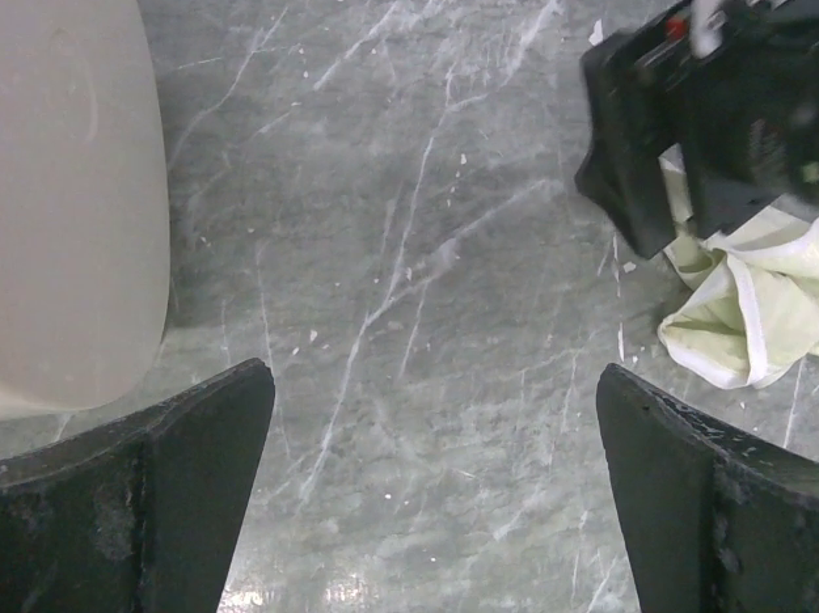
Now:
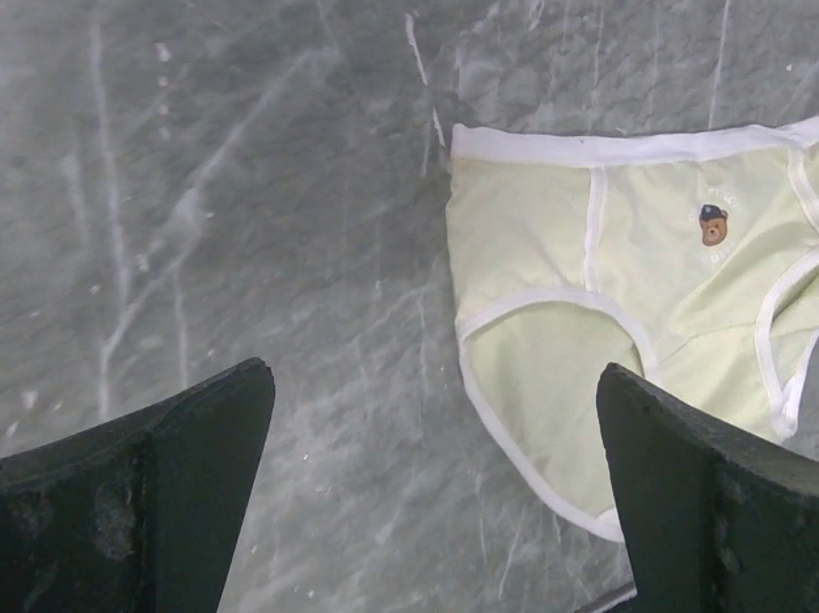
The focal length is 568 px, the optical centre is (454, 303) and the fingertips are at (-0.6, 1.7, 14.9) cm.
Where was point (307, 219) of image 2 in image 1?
[516, 278]
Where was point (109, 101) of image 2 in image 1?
[424, 177]
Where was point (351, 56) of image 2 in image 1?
[570, 189]
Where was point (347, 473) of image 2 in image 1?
[490, 469]
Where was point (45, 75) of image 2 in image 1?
[397, 155]
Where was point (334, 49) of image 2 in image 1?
[561, 182]
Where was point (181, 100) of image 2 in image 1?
[464, 187]
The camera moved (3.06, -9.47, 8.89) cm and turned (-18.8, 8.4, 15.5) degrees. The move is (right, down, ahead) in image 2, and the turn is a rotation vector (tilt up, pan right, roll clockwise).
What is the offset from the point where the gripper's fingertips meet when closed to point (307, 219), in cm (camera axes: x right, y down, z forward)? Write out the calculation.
In image 1: (516, 278)
Lens distortion: small
Corrected for the turn = (516, 278) rotated by (18.8, -8.4, -15.5) degrees = (398, 78)
Disparity in y = 78 − 219 = -141 px
Pixels from centre = 78 − 303 = -225 px
Depth = (focal length × move down − pixels from centre × move ahead) / disparity = (568 × (-9.47) − (-225) × 8.89) / (-141) = (-5378.96 − (-2000.25)) / (-141) = -3378.71 / (-141) = 24.0 cm
Right of the camera = (x − centre x) × depth / focal length = (307 − 454) × 24.0 / 568 = -6.2 cm
Down from the camera = (y − centre y) × depth / focal length = (219 − 303) × 24.0 / 568 = -3.5 cm
From the fingertips = (right, down, depth) − fingertips = (-6.2, -3.5, 24.0) − (-0.6, 1.7, 14.9) = (-5.6, -5.2, 9.1) cm
Is that point where the fingertips would close? no
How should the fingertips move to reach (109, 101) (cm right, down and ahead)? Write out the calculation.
In image 1: (424, 177)
Lens distortion: small
Corrected for the turn = (424, 177) rotated by (18.8, -8.4, -15.5) degrees = (263, -18)
Disparity in x = 263 − 109 = 154 px
Pixels from centre = 263 − 454 = -191 px
Depth = (focal length × move right − pixels from centre × move ahead) / disparity = (568 × 3.06 − (-191) × 8.89) / 154 = (1738.08 − (-1697.99)) / 154 = 3436.07 / 154 = 22.3 cm
Right of the camera ≈ -13.7 cm
Down from the camera ≈ -8.0 cm
From the fingertips = (right, down, depth) − fingertips = (-13.7, -8.0, 22.3) − (-0.6, 1.7, 14.9) = (-13.1, -9.7, 7.4) cm
Is that point where the fingertips would close? no
